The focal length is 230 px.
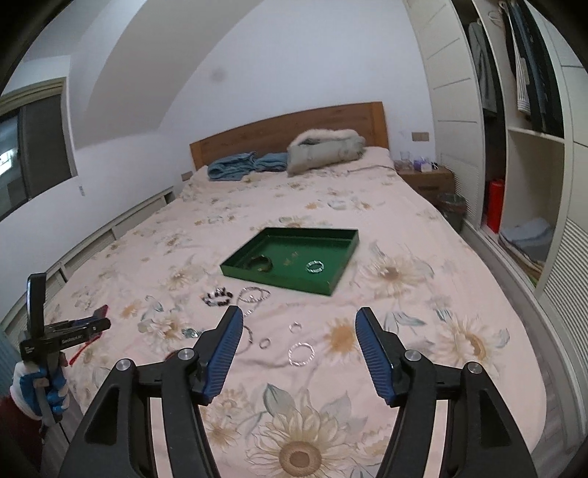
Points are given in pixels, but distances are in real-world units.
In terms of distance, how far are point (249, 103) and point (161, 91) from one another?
94.9cm

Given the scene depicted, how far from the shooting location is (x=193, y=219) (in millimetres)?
1120

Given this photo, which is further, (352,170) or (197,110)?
(197,110)

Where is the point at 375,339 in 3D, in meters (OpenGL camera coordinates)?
(0.032, -0.037, -0.085)

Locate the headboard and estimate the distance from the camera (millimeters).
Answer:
(287, 129), 1771 millimeters

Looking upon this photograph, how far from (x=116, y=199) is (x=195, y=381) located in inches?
89.68

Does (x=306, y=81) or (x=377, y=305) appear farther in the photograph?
(x=306, y=81)

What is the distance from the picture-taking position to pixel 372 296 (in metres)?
0.393

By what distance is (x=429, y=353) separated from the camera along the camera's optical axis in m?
0.258

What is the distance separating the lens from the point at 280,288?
0.478 m

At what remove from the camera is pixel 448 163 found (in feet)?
4.890

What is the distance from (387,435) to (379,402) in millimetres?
49

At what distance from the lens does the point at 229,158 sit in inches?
66.87

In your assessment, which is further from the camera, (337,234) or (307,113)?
(307,113)

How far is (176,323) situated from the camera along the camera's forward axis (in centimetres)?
42.7

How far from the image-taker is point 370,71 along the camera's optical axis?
1409 mm

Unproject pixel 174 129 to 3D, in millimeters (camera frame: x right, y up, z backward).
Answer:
(-1355, 1306, -1926)

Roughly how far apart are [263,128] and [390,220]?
163.3cm
